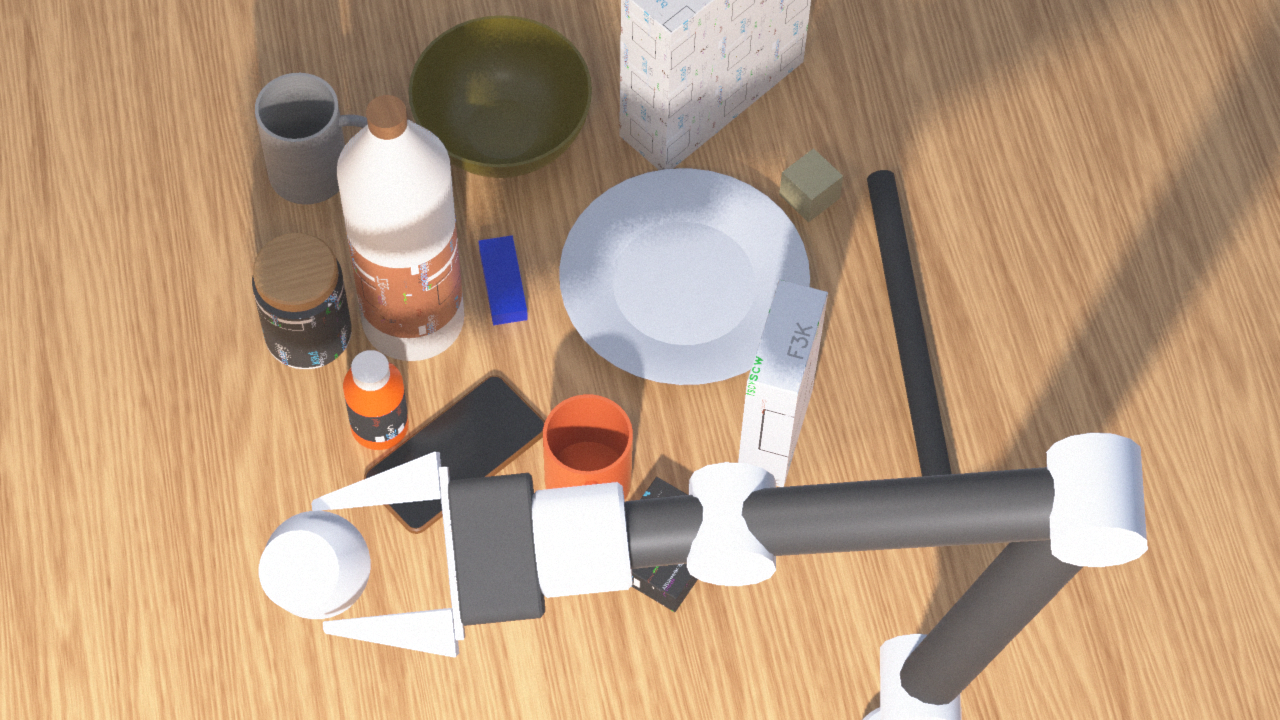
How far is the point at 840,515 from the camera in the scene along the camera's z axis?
1.611 m

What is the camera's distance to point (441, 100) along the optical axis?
2.244 meters

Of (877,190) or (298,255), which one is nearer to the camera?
(298,255)

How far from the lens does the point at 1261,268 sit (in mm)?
2196

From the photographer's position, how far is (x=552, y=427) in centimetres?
204.1

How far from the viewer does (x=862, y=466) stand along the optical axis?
2.099m

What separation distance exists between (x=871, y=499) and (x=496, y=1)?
0.877 meters

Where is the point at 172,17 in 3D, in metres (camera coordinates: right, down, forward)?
(-0.428, -0.313, 2.307)

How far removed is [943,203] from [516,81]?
39.7cm

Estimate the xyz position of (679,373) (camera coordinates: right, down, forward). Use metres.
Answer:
(0.033, 0.011, 2.121)

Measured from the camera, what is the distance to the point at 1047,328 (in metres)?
2.164

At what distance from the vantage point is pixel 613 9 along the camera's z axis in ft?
7.606

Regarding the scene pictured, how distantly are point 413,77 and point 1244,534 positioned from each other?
2.646 ft

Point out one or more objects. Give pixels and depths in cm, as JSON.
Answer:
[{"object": "jar", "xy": [301, 301], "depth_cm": 203.8}, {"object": "cube", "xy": [811, 185], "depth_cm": 218.5}]

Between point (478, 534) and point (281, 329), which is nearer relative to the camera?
point (478, 534)

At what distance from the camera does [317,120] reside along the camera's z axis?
2.216 m

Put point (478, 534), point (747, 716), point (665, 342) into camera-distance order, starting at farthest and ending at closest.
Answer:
point (665, 342)
point (747, 716)
point (478, 534)

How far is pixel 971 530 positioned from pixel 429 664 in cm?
59.4
